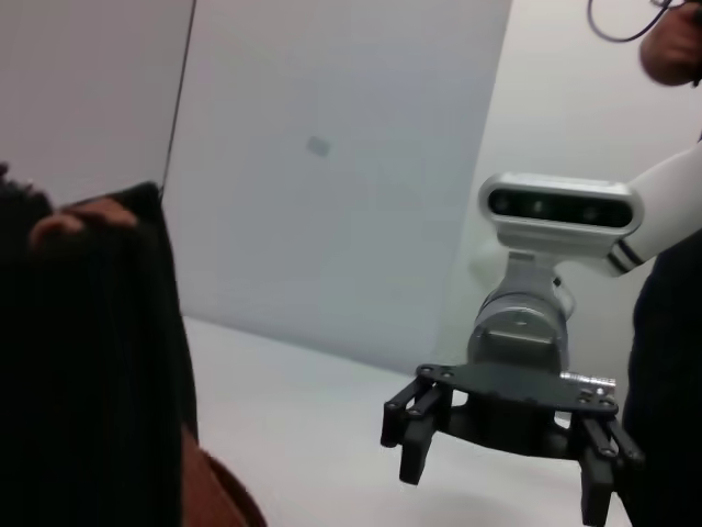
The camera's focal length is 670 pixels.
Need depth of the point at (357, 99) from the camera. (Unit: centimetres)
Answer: approximately 88.8 centimetres
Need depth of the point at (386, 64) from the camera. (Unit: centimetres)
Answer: approximately 88.0 centimetres
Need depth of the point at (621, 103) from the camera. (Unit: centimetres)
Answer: approximately 123.7 centimetres
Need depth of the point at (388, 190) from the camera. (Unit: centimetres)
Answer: approximately 89.6 centimetres
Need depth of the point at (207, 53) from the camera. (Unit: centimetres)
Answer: approximately 90.8 centimetres
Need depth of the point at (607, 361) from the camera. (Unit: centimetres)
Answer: approximately 121.7 centimetres
